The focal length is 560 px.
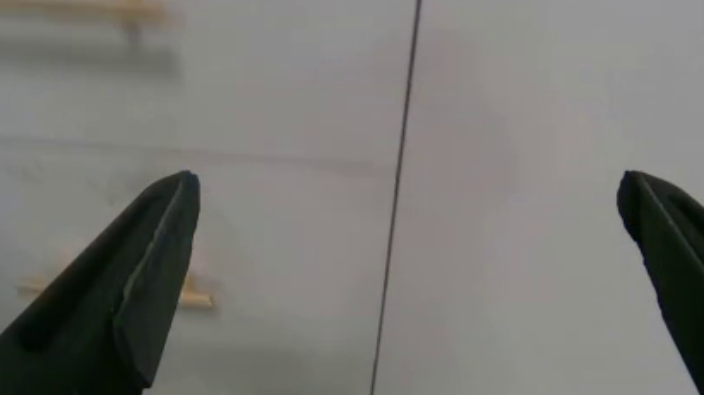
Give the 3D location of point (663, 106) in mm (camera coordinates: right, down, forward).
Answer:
(178, -52, 310)

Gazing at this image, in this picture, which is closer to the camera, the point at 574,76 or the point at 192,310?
the point at 574,76

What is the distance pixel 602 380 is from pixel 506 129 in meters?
0.324

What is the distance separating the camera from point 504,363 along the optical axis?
0.500 metres

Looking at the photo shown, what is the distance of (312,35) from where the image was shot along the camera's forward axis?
0.294m

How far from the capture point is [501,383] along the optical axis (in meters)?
0.527

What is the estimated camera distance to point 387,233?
39.0 cm

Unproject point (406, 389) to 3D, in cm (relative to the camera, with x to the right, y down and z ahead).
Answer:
(5.4, 18.6, 53.7)

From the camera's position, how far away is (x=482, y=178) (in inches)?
13.92

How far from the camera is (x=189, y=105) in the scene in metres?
0.329

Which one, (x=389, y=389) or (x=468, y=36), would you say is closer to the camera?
(x=468, y=36)

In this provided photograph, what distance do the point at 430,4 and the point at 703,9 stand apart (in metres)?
0.135

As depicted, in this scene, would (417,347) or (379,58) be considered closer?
(379,58)

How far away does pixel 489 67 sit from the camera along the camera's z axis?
0.982 feet

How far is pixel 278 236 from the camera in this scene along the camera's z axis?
1.308 ft

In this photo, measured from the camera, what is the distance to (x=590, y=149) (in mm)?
333

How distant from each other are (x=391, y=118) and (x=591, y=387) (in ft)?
1.212

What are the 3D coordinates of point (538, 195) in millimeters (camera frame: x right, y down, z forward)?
(123, -1, 360)

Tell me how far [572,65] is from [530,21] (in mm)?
38

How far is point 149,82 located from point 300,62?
89 millimetres

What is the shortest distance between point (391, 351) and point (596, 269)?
189mm
